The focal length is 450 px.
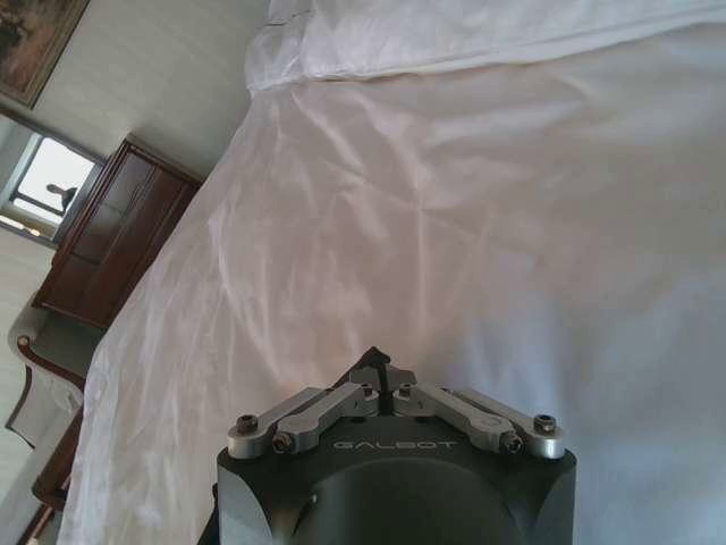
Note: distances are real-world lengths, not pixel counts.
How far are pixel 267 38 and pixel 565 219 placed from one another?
1199mm

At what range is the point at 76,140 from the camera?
2793 millimetres

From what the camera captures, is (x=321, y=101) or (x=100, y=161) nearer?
(x=321, y=101)

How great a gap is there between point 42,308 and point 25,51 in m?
1.494

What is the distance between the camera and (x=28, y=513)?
2748 millimetres

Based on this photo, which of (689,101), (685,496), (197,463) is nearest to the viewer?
(685,496)

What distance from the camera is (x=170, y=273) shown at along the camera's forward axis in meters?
1.049

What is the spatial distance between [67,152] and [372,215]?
304.3cm

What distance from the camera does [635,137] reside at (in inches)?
10.06

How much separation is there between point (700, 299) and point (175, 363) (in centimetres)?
73.9

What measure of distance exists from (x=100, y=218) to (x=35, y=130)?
70.1cm

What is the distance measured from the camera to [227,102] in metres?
3.064

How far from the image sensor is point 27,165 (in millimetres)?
2714

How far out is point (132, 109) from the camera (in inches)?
112.50

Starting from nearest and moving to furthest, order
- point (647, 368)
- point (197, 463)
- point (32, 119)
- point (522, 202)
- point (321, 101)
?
point (647, 368) < point (522, 202) < point (197, 463) < point (321, 101) < point (32, 119)

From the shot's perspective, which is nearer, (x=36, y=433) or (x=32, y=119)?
(x=32, y=119)

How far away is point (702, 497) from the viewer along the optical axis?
0.569ft

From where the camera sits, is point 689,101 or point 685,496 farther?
point 689,101

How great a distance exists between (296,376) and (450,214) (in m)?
0.224

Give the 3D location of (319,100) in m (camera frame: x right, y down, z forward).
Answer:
(-0.066, -0.296, 0.749)

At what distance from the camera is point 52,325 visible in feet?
8.950

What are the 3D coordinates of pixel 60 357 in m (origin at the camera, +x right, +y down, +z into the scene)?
(-1.763, 0.482, 2.604)

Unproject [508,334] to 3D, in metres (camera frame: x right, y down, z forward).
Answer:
(0.091, 0.035, 0.267)
